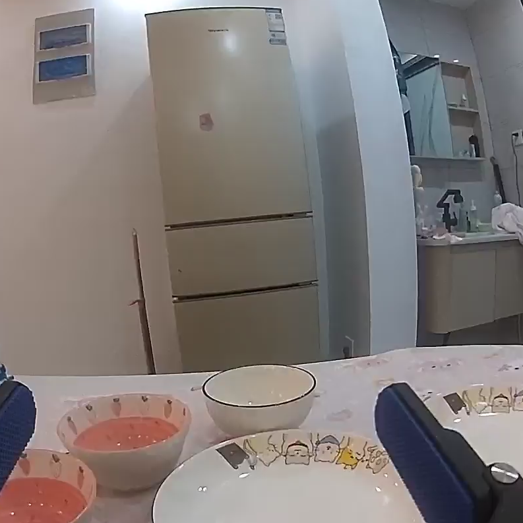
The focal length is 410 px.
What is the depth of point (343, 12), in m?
1.405
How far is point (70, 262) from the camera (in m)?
1.836
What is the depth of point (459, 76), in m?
1.895
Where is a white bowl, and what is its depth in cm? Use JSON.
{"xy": [128, 438], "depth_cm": 38.5}
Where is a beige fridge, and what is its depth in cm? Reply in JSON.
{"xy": [238, 217], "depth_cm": 138.0}
